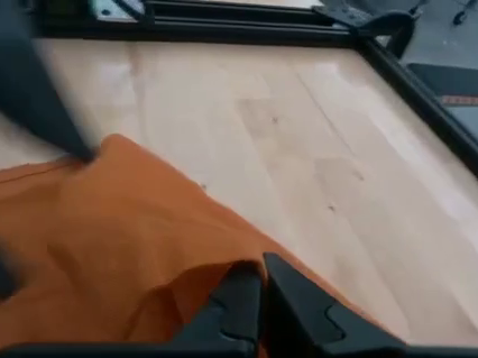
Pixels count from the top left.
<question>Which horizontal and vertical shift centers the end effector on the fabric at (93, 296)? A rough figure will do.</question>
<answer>Left: 8 centimeters; down: 5 centimeters.</answer>
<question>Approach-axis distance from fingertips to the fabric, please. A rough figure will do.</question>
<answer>~6 centimeters.</answer>
